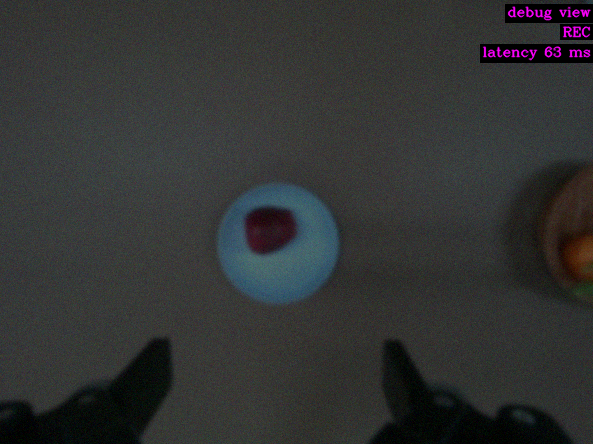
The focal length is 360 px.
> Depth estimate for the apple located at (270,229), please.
Depth: 0.539 m.
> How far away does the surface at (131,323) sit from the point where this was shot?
The camera is 0.623 m from the surface at (131,323).
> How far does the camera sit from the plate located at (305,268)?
About 0.618 m from the camera.
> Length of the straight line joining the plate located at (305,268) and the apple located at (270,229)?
Looks like 0.117 m.
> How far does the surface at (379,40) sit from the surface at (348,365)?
It's about 0.564 m.
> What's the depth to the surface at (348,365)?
I'd estimate 0.644 m.
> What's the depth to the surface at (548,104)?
It's roughly 0.615 m from the lens.
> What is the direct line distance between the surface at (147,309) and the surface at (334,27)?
Just about 0.572 m.
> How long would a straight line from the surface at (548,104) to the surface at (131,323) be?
~0.819 m
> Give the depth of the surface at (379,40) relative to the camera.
It's about 0.591 m away.
